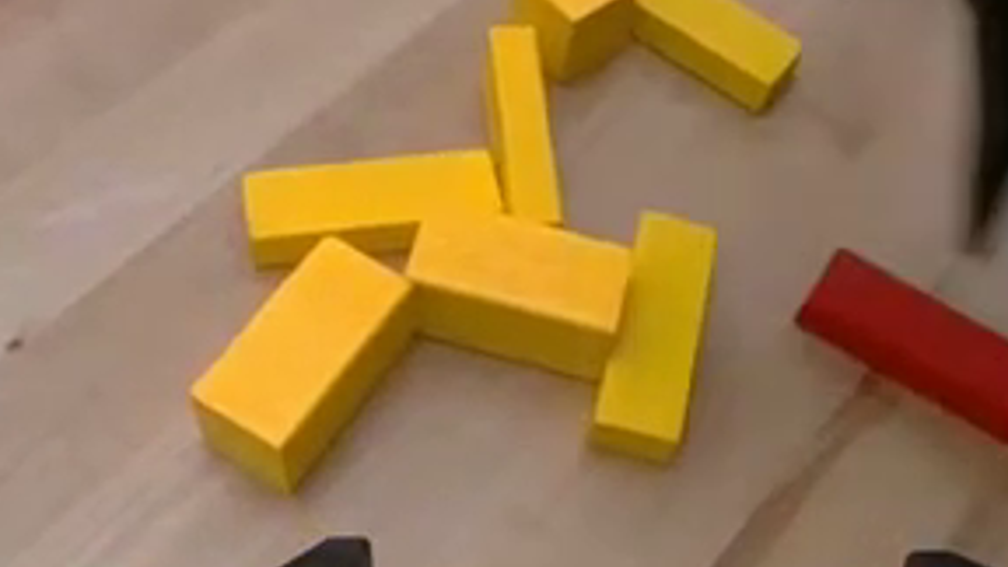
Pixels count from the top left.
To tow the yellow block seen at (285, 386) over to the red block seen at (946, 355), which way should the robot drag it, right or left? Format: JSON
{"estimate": "right"}

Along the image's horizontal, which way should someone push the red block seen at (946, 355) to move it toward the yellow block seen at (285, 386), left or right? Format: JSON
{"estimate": "left"}

